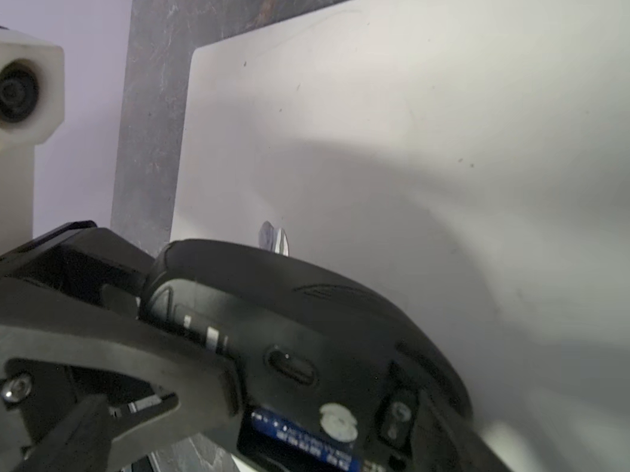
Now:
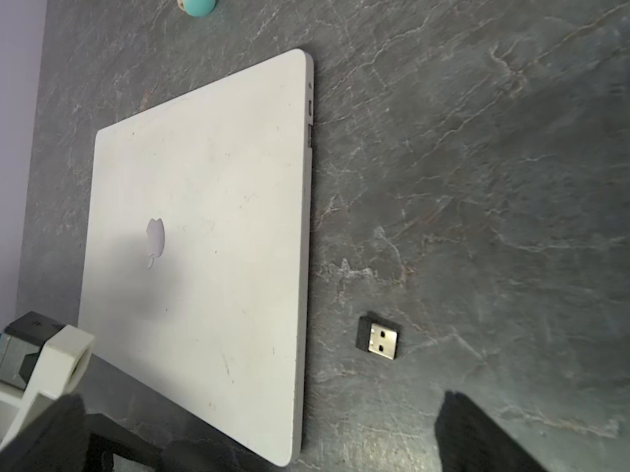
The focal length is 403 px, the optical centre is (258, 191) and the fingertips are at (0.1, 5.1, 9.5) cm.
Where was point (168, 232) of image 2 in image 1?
[292, 248]
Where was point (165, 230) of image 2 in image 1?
[288, 245]
